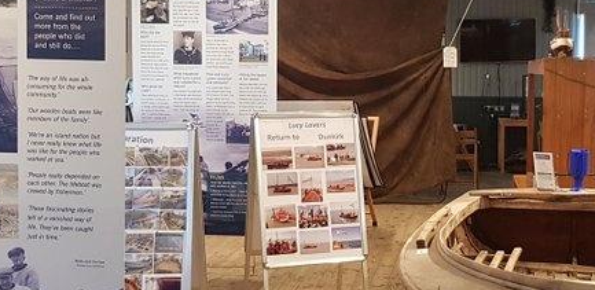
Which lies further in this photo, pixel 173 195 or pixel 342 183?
pixel 342 183

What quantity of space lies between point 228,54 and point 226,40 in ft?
0.33

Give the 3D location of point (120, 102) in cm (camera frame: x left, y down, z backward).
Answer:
(45, -11, -231)

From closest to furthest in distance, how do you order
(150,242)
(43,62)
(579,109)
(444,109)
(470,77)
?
(43,62)
(150,242)
(579,109)
(444,109)
(470,77)

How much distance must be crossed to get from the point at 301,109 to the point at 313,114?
2.21 meters

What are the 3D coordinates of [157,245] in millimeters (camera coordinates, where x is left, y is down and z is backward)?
(662, 480, -4236)

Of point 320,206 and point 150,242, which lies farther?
point 320,206

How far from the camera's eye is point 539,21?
13632mm

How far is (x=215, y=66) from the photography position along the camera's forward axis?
6.51 metres

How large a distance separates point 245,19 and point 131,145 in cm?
230

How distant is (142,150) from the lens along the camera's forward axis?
433 centimetres

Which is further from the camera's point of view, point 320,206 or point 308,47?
point 308,47

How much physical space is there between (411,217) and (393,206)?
771 millimetres

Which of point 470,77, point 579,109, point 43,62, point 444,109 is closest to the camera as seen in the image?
point 43,62

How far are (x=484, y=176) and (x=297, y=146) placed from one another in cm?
797

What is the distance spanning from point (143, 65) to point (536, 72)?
302 centimetres

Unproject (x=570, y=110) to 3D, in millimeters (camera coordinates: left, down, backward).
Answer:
(-1983, -251, -6096)

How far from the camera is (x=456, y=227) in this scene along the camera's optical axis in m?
3.67

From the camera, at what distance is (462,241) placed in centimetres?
386

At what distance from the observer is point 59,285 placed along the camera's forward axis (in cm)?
238

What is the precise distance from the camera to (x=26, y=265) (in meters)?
2.40

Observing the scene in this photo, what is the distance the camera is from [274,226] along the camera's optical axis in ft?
16.5

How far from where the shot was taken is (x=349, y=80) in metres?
9.72
